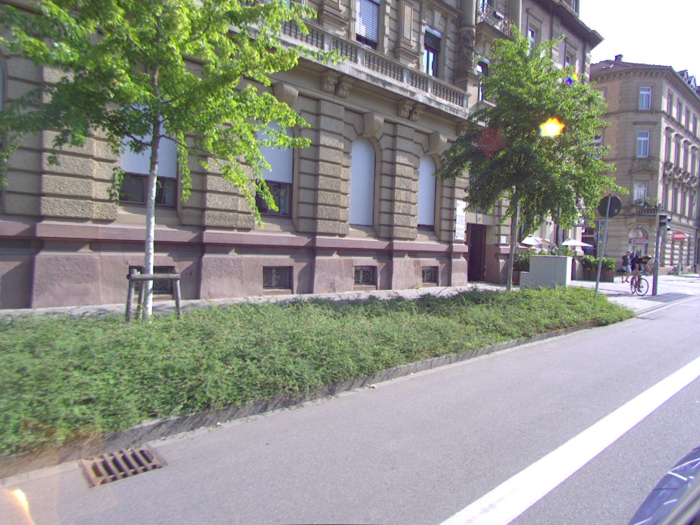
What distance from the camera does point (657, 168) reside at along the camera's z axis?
35146mm

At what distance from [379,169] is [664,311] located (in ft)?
30.5

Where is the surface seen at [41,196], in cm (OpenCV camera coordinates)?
(-598, -123, 818)

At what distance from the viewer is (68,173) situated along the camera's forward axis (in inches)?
331

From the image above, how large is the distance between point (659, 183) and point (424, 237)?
29446mm

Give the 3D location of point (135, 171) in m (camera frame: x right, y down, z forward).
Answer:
(-4.87, -1.99, 9.66)

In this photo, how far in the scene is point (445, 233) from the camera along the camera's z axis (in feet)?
55.5

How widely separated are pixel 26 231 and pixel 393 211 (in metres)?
10.4

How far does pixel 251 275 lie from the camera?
1130cm

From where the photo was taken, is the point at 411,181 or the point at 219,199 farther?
the point at 411,181

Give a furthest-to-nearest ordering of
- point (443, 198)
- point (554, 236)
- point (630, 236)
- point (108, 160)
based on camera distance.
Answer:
point (630, 236) > point (554, 236) > point (443, 198) > point (108, 160)

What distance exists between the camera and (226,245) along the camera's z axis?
1081 centimetres

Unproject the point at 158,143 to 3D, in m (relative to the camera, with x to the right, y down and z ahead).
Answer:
(-2.59, -1.55, 5.77)

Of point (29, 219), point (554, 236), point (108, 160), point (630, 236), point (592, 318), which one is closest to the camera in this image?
point (29, 219)

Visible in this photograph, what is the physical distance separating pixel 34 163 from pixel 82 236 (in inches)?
61.0

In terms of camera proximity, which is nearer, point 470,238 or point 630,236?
point 470,238

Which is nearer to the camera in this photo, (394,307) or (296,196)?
(394,307)

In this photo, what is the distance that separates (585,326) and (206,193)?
9092 mm

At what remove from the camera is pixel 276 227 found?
11983mm

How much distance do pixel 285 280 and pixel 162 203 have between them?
3.88 meters

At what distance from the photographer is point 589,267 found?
25623mm

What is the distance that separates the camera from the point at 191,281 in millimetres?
10208

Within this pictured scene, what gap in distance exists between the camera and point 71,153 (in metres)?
8.47
